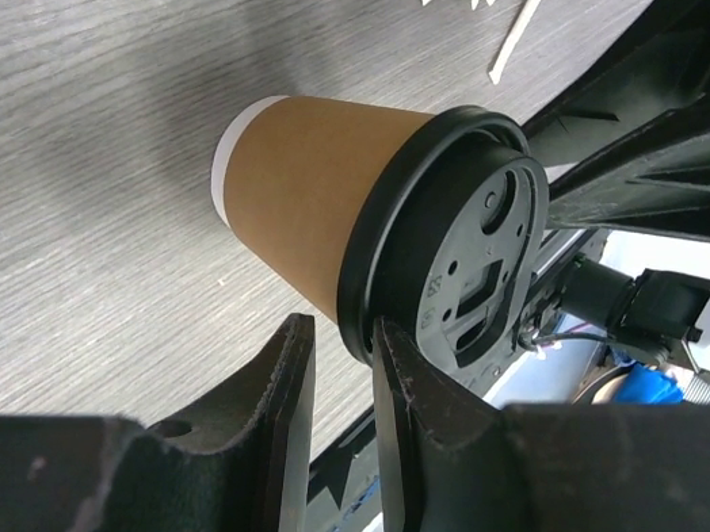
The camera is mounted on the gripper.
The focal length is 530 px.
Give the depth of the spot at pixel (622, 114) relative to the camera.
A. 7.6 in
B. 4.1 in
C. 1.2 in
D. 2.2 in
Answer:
A.
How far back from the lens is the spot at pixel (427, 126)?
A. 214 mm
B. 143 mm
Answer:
B.
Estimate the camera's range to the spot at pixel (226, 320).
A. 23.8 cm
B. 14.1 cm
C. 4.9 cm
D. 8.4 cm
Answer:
A.
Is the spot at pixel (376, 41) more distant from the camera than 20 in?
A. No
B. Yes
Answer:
A.
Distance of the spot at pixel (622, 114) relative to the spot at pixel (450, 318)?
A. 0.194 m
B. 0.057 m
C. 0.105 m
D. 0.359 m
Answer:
C.
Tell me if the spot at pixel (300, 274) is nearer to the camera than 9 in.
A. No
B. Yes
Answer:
B.
